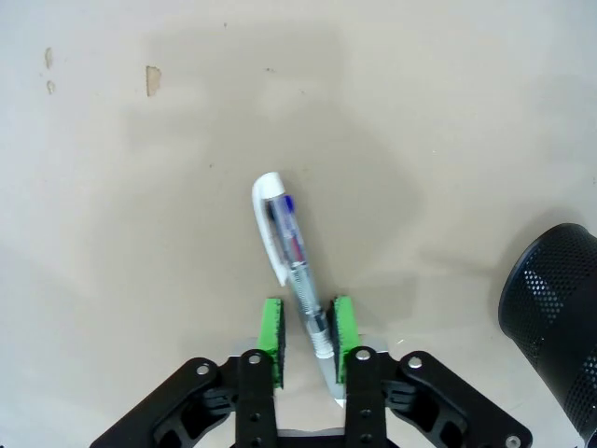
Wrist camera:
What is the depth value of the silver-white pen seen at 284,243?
Seen from the camera, the silver-white pen seen at 284,243 lies at a depth of 136 millimetres.
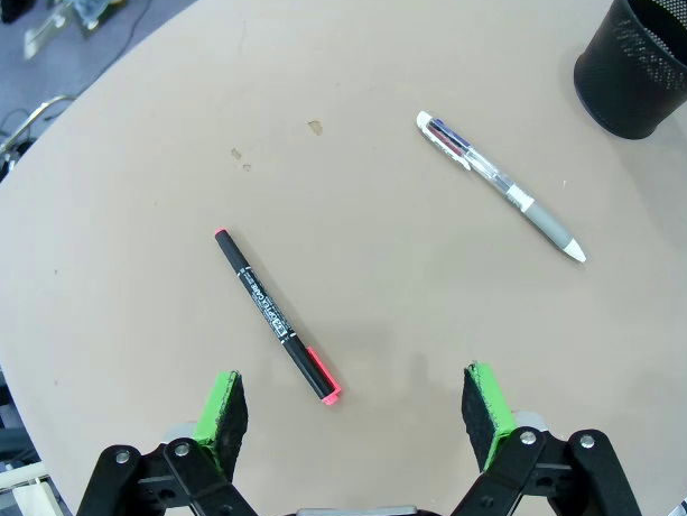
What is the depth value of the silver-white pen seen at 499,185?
Seen from the camera, the silver-white pen seen at 499,185 lies at a depth of 240 millimetres.
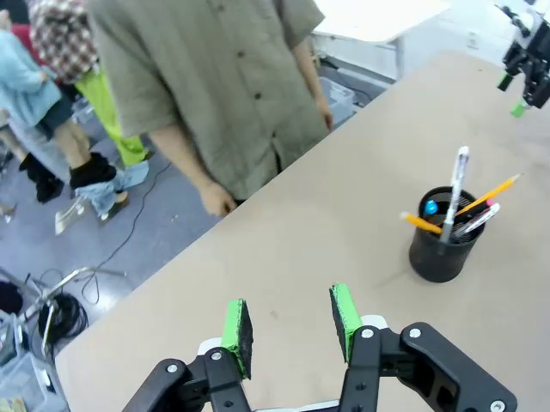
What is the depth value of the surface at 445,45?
Seen from the camera, the surface at 445,45 lies at a depth of 1291 millimetres.
